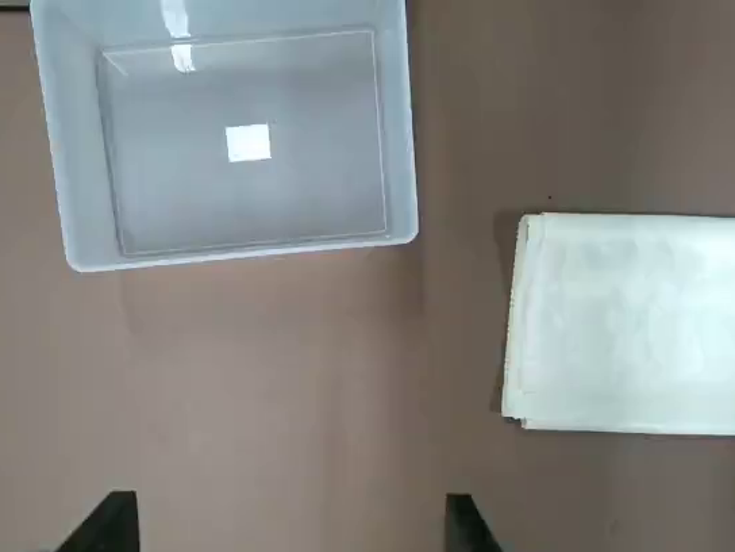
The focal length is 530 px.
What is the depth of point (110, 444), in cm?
60.4
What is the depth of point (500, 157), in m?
0.57
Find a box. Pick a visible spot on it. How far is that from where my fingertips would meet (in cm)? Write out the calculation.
Where the fingertips would meet: pixel (294, 502), depth ≈ 15.6 cm
Box: pixel (241, 250), depth ≈ 49.4 cm
Forward = object depth - fingertip depth = 49.4 - 15.6 = 33.8 cm
Right of the fingertips ≈ -6.8 cm
Down from the fingertips ≈ -12.7 cm
Total distance = √(forward² + right² + down²) = √(33.8² + (-6.8)² + (-12.7)²) = 36.7 cm
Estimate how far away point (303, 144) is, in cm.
56.3
